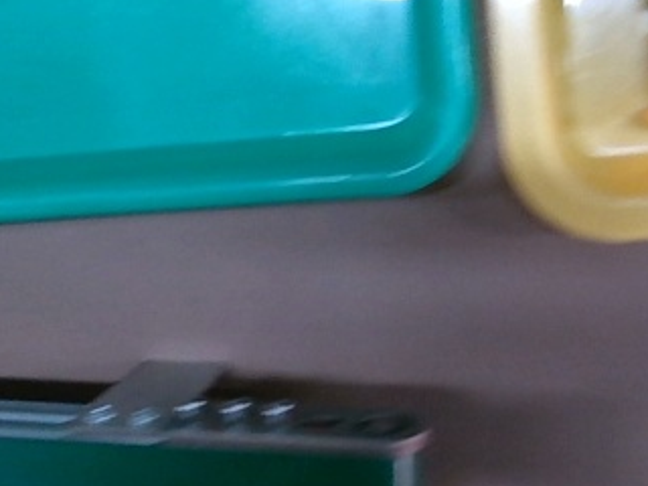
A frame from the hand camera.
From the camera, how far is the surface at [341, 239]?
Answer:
Roughly 11.5 in from the viewpoint.
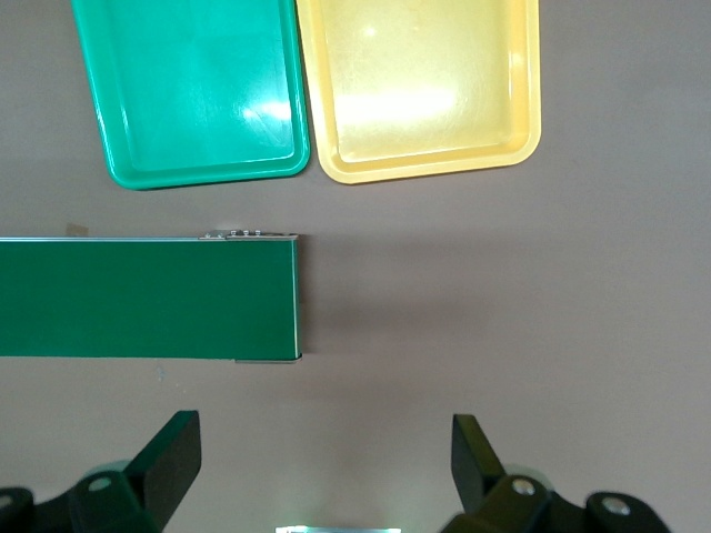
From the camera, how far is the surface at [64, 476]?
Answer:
Roughly 26.1 in from the viewpoint.
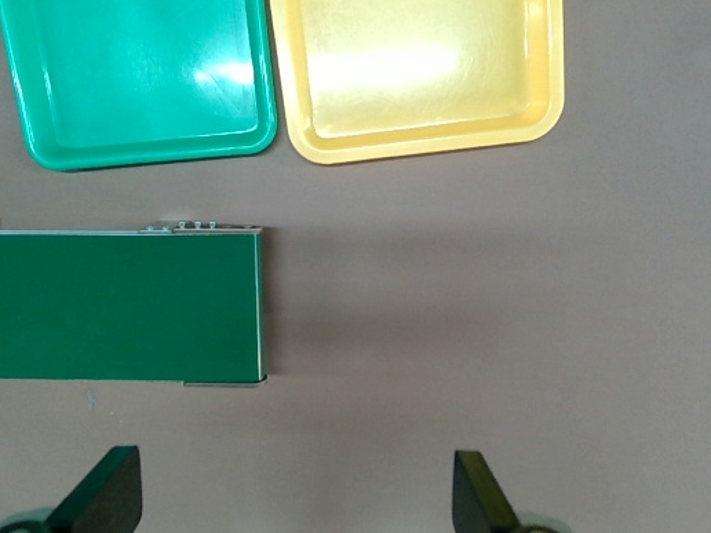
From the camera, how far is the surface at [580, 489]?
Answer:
Roughly 25.1 in from the viewpoint.
